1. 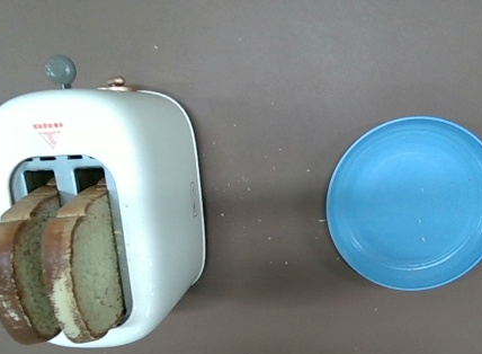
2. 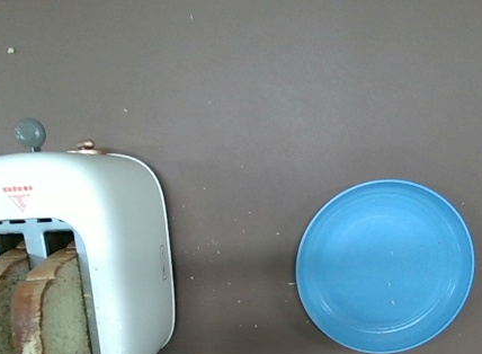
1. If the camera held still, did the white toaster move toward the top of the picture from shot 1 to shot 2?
no
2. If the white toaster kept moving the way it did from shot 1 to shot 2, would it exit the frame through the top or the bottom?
the bottom
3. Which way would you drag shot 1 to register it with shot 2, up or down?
down
